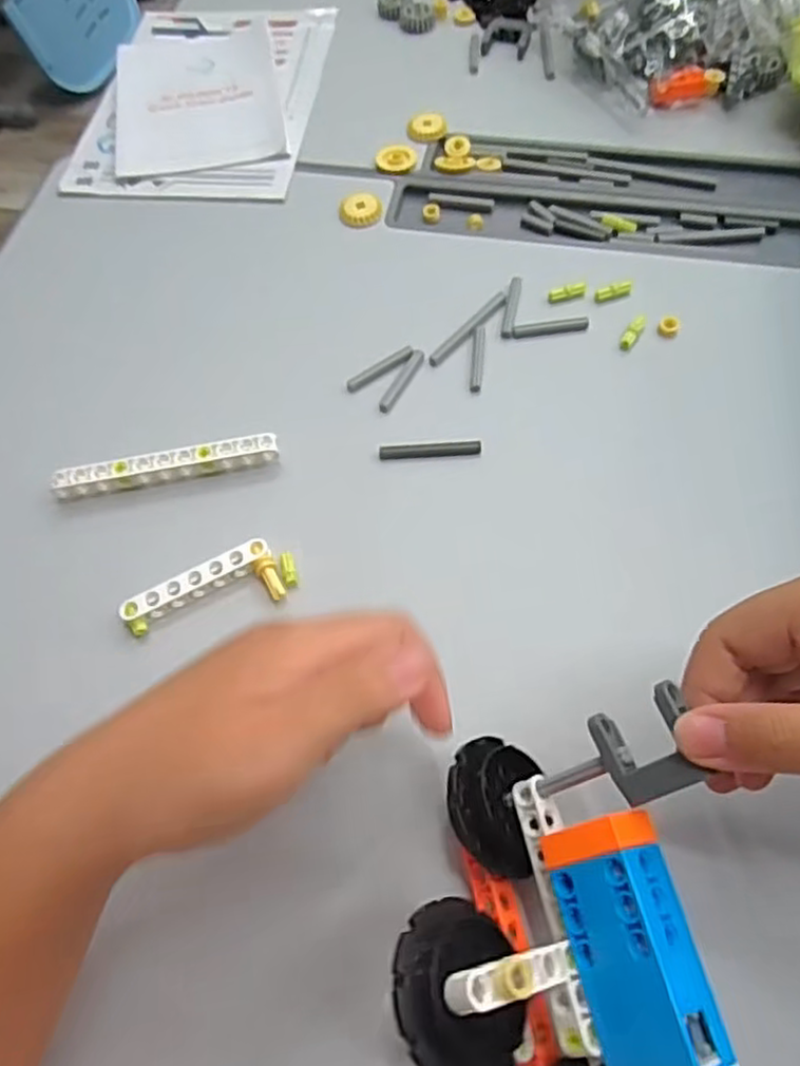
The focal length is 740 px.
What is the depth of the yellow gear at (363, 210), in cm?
44.1
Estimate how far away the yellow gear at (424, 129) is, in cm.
47.4
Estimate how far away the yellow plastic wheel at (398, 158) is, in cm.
46.0
